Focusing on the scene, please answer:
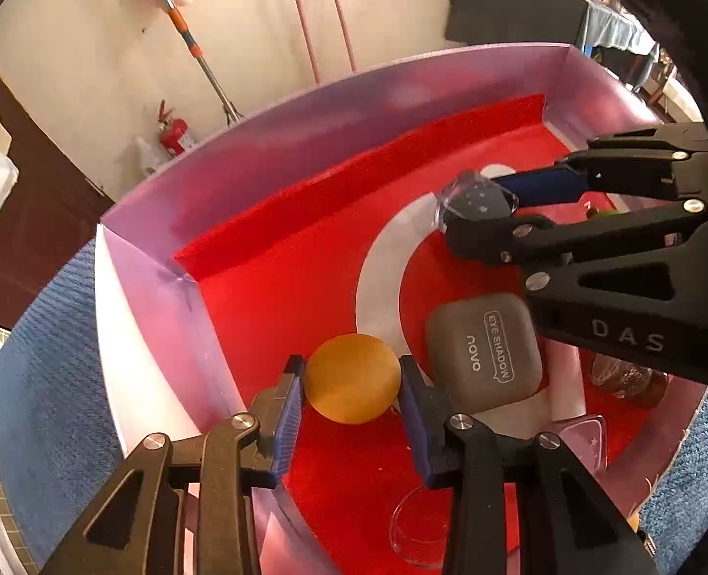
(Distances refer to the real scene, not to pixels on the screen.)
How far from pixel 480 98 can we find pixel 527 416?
175mm

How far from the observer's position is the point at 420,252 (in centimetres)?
14.8

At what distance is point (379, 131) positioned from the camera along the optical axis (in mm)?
134

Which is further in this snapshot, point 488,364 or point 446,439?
point 488,364

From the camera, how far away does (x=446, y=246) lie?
0.484 feet

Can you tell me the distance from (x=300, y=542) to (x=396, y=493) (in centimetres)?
5.2

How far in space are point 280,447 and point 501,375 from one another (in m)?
0.09

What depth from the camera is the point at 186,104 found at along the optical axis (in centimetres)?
87.6

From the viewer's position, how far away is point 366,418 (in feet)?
0.34

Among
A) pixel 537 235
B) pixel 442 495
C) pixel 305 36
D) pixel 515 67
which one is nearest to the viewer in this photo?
pixel 537 235

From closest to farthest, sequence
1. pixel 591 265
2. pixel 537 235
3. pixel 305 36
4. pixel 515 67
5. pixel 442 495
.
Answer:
1. pixel 591 265
2. pixel 537 235
3. pixel 442 495
4. pixel 515 67
5. pixel 305 36

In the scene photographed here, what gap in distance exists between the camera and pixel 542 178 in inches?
4.40

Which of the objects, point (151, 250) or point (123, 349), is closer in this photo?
point (123, 349)

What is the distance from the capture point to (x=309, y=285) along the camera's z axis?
5.72 inches

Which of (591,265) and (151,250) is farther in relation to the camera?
(151,250)

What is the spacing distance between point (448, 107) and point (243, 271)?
143 millimetres

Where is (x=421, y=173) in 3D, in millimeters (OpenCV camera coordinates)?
(39, -65, 160)

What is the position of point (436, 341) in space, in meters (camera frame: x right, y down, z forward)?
(0.033, 0.021, 0.117)

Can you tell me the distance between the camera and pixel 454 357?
0.11 meters

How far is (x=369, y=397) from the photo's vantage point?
4.01 inches

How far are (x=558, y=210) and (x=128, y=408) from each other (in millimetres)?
229

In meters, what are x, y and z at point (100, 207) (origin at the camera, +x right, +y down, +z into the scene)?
(-1.074, -0.342, 0.907)

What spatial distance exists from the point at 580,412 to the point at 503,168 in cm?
14.2
